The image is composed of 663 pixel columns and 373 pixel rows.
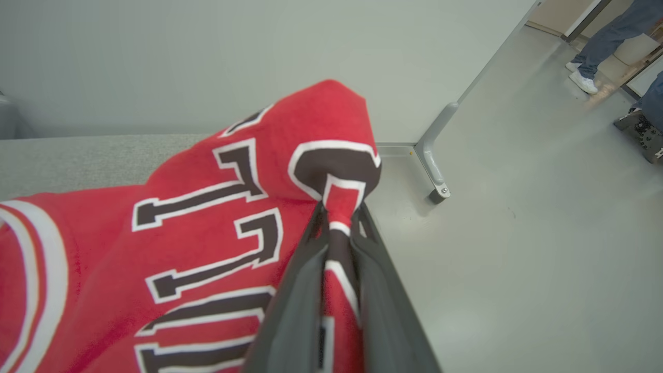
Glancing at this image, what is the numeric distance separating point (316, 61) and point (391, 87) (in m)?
0.186

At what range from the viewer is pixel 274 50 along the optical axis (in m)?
0.418

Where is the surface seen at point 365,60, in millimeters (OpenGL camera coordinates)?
(67, 240, -478)

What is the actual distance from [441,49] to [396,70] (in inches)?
3.76

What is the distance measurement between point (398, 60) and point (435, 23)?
0.086 metres

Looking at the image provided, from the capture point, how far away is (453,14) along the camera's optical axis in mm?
440

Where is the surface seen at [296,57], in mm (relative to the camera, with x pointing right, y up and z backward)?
(-58, 225, -437)

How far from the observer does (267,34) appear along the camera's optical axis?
1.292 feet

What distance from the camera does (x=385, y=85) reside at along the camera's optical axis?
54.4cm

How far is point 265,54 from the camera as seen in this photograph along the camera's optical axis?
42.0cm

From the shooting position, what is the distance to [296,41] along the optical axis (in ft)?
1.356

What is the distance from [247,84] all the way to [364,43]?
0.221 metres

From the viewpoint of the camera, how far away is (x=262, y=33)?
1.283 feet

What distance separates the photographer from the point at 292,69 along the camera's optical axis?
0.456m
